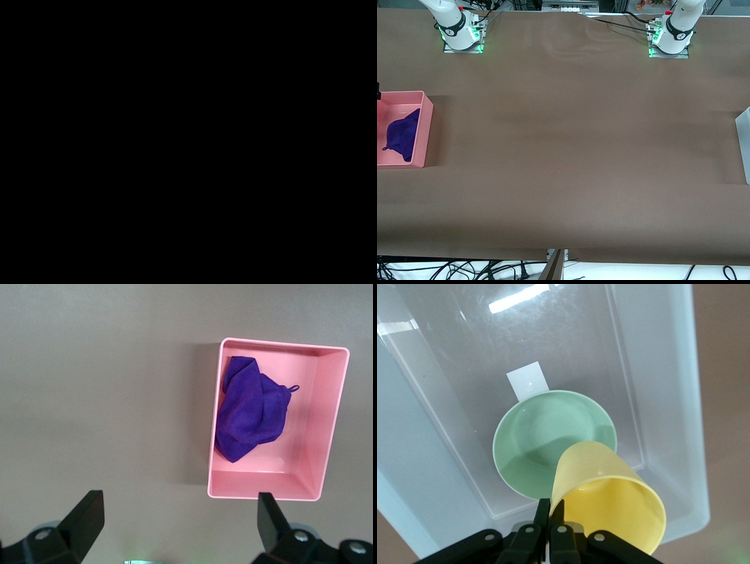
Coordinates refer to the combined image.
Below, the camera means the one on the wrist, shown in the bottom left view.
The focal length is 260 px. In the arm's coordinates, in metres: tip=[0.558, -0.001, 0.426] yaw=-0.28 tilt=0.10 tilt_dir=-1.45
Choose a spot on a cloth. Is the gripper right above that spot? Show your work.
Cloth: at (250, 412)
Going straight down, the gripper lands at: (186, 389)
Offset right in the picture ≈ 0.138 m
Offset up in the picture ≈ -0.048 m
Picture right, in the arm's axes = (cos(yaw), sin(yaw)) = (cos(-0.28), sin(-0.28)) = (0.961, -0.276)
Picture up, in the arm's axes = (-sin(yaw), cos(yaw)) = (0.276, 0.961)
Move = offset right × picture right + offset up × picture up = 0.138 × (0.961, -0.276) + (-0.048) × (0.276, 0.961) = (0.119, -0.084) m
Goal = tip + move = (0.558, -0.001) + (0.119, -0.084) = (0.677, -0.085) m
Distance to move = √(0.119² + (-0.084)²) = 0.146 m
Lined up (within 0.02 m)? 0.146 ≥ 0.02, so no
